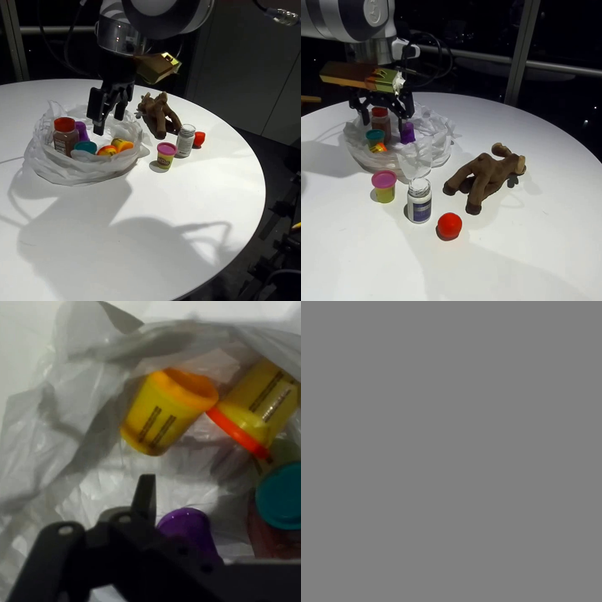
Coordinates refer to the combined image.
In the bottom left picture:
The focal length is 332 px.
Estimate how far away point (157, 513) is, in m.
0.278
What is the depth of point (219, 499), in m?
0.277
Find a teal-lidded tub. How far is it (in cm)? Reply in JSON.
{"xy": [294, 496], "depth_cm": 22.2}
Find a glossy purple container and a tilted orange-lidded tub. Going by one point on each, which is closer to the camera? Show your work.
Glossy purple container: pixel (186, 524), depth ≈ 26.5 cm
Tilted orange-lidded tub: pixel (151, 418), depth ≈ 20.5 cm
Compare the depths: 20.5 < 26.5
Closer to the camera: tilted orange-lidded tub
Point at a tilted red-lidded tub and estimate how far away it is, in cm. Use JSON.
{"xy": [261, 400], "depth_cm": 20.3}
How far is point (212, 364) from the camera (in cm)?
20.6
